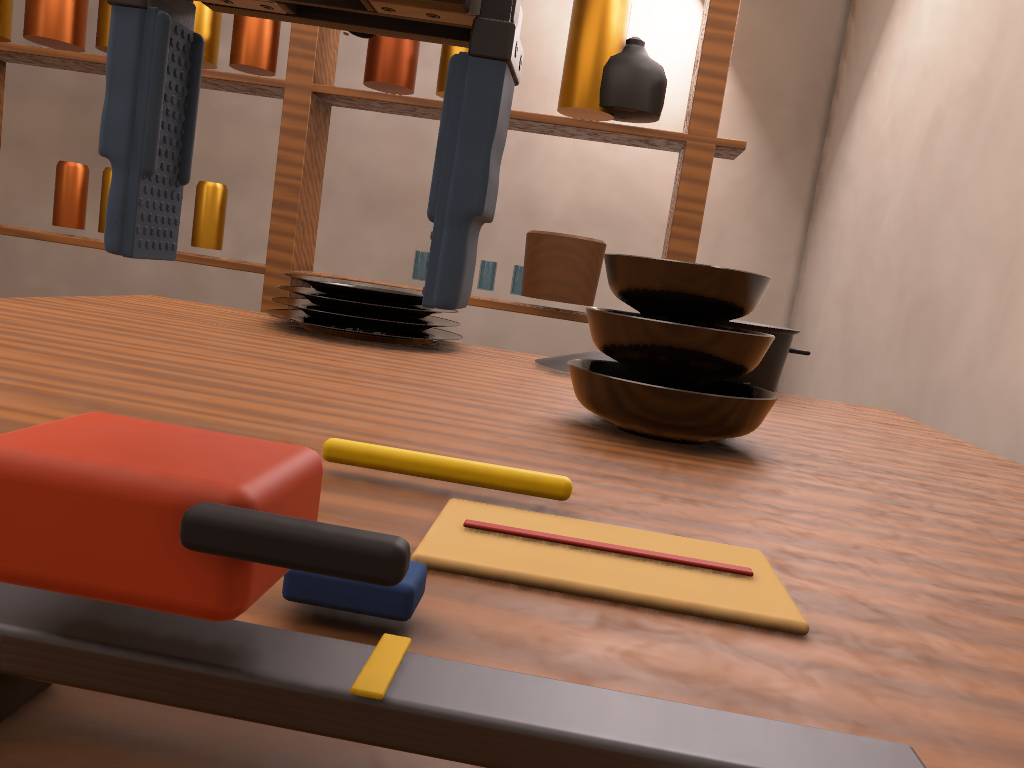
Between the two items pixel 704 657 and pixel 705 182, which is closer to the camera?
pixel 704 657

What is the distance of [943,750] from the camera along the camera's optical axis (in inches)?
13.62

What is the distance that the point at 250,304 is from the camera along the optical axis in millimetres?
3675

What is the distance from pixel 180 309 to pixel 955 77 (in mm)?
1971

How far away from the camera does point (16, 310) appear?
4.283 ft

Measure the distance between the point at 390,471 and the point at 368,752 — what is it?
344 mm

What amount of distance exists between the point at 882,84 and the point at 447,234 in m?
2.929

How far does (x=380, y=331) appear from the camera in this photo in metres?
1.815

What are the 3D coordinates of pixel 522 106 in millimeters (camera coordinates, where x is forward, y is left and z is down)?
(3466, -44, -1155)

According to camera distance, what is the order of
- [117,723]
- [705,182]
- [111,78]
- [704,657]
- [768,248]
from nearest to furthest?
[111,78]
[117,723]
[704,657]
[705,182]
[768,248]

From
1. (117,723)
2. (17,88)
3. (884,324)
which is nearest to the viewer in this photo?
(117,723)

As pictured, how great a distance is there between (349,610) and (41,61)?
11.300 ft

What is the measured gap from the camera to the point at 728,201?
3.431 metres

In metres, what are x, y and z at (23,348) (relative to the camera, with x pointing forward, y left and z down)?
(0.975, 0.572, -0.042)

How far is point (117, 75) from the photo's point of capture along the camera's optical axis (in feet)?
0.822

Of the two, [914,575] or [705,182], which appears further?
[705,182]

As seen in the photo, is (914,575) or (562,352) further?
(562,352)

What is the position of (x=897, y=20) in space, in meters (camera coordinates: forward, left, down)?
(2.682, -1.241, -1.170)

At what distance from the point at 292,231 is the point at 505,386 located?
1.940m

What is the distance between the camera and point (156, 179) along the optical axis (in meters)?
0.263

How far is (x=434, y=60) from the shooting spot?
3.479 m

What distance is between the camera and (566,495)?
60.9cm

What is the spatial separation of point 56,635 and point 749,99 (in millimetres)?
3533
